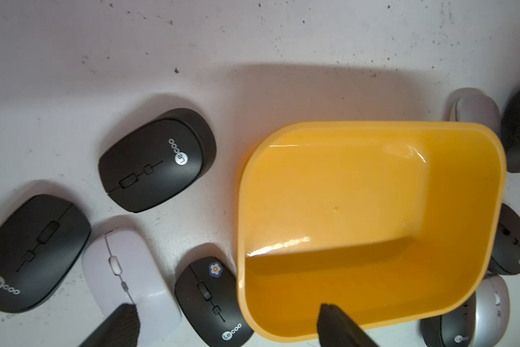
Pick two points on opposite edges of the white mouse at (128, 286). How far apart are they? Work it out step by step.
True span ~ 10.9 cm
Opposite edges: (101, 236), (157, 340)
Span in pixels = sqrt((157 - 101)**2 + (340 - 236)**2) = 118 px
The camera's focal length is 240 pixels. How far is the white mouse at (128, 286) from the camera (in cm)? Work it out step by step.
Distance = focal length * true span / span in pixels = 240 * 10.9 / 118 = 22.2 cm
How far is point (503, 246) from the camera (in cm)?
28.8
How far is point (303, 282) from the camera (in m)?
0.259
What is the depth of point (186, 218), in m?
0.230
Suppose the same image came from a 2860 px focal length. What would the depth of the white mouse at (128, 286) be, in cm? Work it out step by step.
Distance = focal length * true span / span in pixels = 2860 * 10.9 / 118 = 264.2 cm
